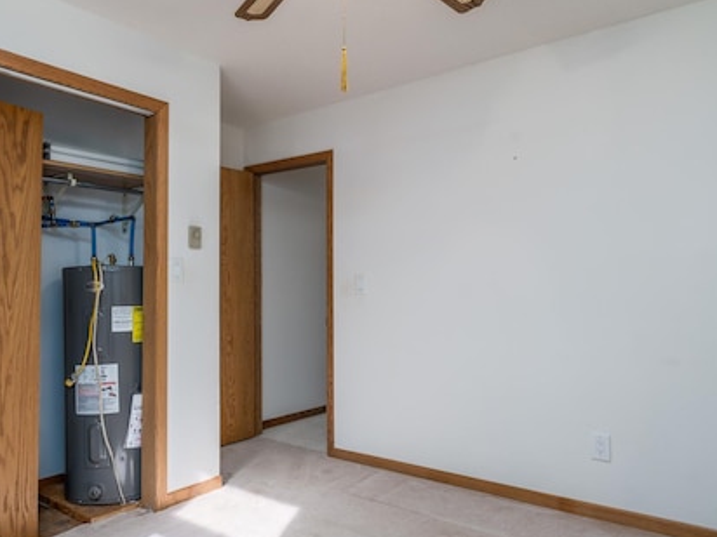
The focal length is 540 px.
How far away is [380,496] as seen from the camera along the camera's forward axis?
2892 millimetres

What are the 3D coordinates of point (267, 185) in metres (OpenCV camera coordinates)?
(-0.75, -0.67, 4.36)

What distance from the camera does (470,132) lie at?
3132mm

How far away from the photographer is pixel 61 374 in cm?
306

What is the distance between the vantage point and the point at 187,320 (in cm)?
281

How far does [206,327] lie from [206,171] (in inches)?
34.0

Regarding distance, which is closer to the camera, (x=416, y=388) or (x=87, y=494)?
(x=87, y=494)

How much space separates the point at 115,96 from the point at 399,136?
166 cm

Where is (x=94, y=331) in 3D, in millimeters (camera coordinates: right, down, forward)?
(-1340, 319, 2664)

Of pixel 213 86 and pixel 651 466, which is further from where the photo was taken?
pixel 213 86

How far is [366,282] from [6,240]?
2.04 meters

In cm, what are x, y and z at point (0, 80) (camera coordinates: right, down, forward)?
(-182, -96, 268)

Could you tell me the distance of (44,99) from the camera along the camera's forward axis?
2.98 metres

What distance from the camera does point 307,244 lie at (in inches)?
186

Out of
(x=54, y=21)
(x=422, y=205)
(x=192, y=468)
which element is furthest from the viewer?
(x=422, y=205)

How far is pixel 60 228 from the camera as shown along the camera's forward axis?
10.4 feet

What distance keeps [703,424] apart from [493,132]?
1750mm

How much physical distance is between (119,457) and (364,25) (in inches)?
97.7

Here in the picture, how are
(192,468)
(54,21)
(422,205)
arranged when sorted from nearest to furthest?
(54,21)
(192,468)
(422,205)

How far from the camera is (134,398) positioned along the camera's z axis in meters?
2.74

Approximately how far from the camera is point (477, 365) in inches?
120

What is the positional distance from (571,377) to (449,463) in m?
0.87
